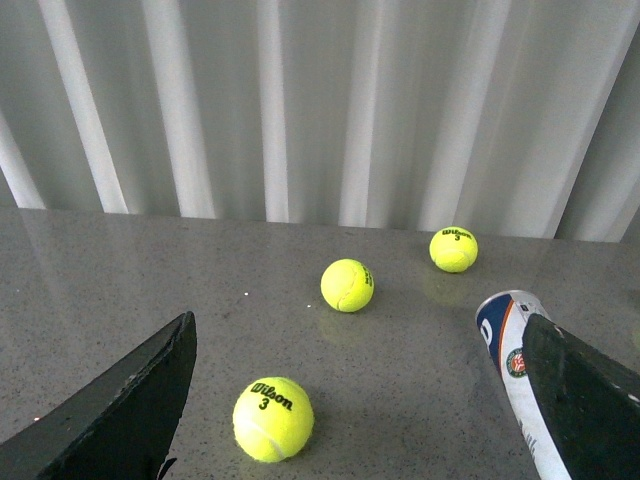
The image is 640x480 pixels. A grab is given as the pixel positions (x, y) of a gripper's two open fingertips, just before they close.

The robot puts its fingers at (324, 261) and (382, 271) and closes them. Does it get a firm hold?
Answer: No

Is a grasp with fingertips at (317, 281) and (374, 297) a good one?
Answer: Yes

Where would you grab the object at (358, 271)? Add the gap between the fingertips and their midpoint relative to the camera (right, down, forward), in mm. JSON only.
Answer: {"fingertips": [[312, 285], [381, 291]], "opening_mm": 88, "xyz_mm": [35, 54, 508]}

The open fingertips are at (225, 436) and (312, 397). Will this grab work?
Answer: Yes

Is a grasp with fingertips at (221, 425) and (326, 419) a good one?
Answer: Yes

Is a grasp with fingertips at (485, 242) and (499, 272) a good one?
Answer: No

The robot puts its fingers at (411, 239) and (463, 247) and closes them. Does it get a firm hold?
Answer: No

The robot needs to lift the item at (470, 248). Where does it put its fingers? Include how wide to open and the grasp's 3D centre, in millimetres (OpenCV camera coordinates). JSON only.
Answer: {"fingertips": [[427, 244], [480, 257]], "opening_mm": 80, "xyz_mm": [203, 7, 605]}

